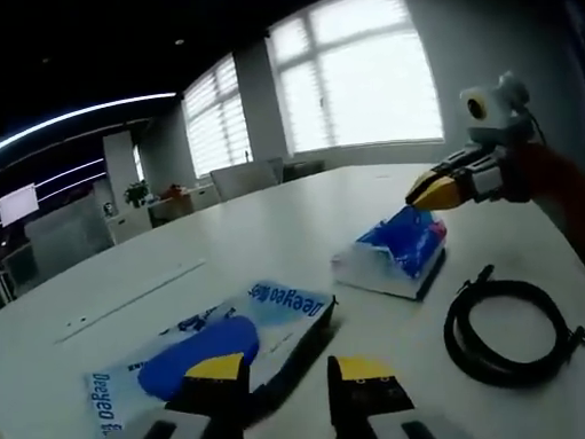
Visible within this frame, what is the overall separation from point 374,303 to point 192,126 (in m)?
4.745

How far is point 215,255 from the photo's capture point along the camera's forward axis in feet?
1.376

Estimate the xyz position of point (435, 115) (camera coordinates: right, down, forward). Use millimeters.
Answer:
(1241, -953, 1729)

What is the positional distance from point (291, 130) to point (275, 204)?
2.264m

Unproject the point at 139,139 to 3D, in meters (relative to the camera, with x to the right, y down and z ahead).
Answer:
(-4.280, -2.360, 5.585)

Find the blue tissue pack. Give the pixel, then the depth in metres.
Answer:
(397, 250), 0.226 metres

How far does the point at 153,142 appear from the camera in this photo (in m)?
5.269

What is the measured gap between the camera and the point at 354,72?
2065mm

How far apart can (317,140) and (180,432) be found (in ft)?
9.074

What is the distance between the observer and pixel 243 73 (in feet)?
9.393

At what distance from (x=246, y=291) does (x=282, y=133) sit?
9.158 ft

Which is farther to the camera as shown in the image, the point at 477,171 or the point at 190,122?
the point at 190,122

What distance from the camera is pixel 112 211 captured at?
4.604 m

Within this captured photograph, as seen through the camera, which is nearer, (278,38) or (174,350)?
(174,350)

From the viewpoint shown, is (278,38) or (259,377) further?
(278,38)

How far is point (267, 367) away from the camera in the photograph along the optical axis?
0.437ft

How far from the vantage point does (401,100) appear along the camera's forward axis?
188.9cm

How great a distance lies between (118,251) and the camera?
0.616 meters

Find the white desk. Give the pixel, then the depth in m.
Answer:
[104, 308], 0.274 m
